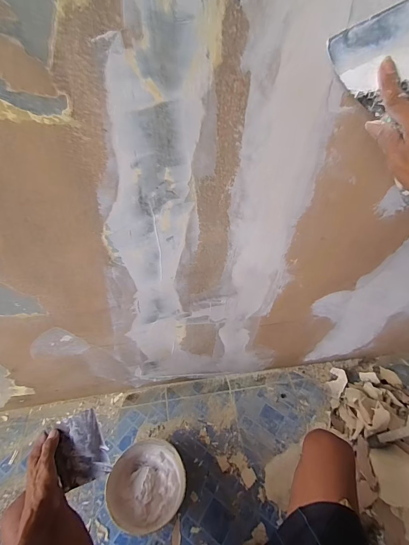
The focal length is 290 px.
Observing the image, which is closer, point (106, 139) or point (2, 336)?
point (106, 139)

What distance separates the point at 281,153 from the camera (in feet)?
1.326

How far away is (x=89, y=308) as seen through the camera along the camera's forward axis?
1.930 feet

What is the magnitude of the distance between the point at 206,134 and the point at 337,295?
519 mm

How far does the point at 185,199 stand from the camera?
1.423 ft

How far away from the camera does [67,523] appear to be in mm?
507

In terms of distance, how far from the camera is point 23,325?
0.598 meters

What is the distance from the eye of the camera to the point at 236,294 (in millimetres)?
636

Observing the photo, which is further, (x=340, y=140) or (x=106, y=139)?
(x=340, y=140)

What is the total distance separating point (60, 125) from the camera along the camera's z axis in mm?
337

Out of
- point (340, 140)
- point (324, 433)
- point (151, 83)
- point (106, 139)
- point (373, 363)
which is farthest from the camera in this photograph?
point (373, 363)

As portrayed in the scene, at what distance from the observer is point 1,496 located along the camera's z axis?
2.494 ft

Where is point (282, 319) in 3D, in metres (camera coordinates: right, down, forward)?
(0.199, 0.119, 0.751)

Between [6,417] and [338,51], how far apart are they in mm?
1144

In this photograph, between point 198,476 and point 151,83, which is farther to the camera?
point 198,476

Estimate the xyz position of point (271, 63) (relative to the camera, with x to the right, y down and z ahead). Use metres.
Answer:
(0.074, -0.229, 0.323)

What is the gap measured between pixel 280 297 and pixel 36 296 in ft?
1.628

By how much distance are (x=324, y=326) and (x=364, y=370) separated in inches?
13.78

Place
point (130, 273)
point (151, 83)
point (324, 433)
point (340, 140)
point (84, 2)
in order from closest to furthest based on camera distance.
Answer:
1. point (84, 2)
2. point (151, 83)
3. point (340, 140)
4. point (130, 273)
5. point (324, 433)

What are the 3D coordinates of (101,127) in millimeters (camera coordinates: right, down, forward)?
(-120, -170, 345)

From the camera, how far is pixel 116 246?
48.0 centimetres

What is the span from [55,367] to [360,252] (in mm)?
774

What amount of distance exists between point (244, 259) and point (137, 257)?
7.71 inches
